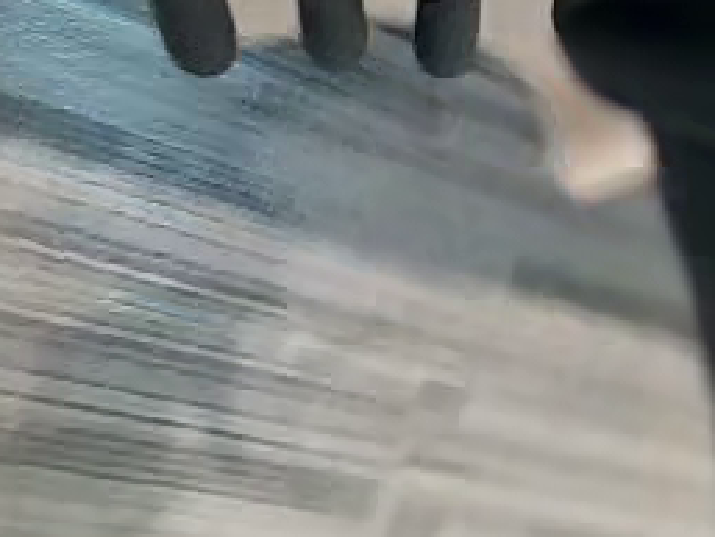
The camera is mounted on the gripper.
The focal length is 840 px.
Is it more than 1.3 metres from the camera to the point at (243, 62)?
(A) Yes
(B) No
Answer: B
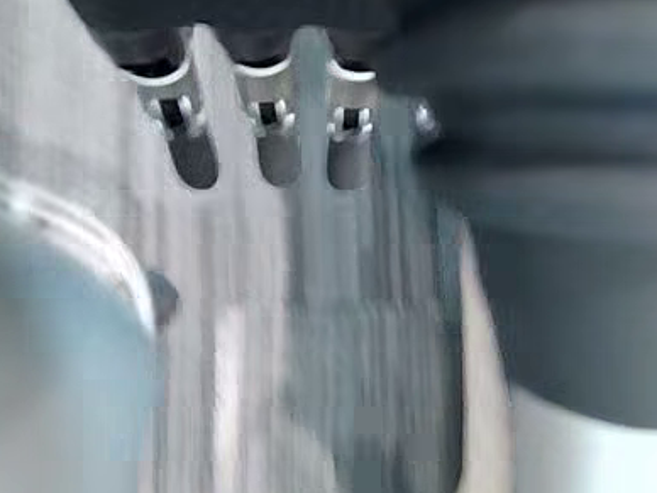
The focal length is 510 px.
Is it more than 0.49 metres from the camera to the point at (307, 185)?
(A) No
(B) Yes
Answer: B
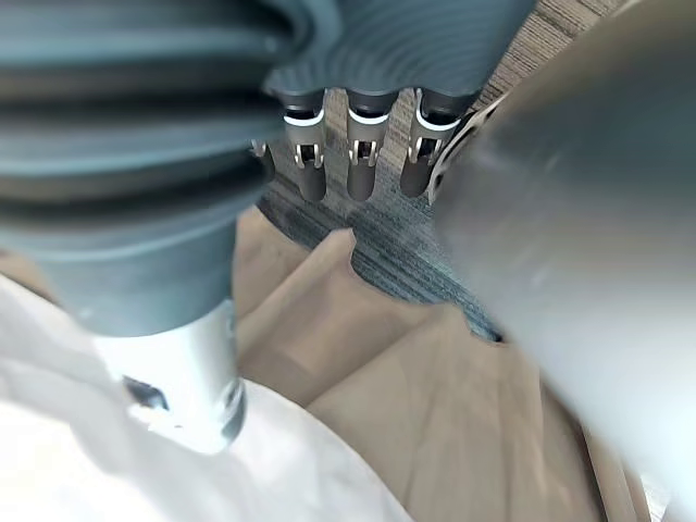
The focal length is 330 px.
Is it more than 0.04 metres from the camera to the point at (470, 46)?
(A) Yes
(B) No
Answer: A
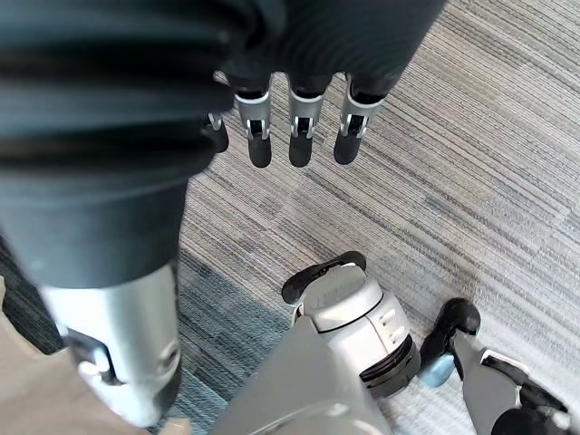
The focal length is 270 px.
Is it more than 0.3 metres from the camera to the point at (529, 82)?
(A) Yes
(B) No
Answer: A
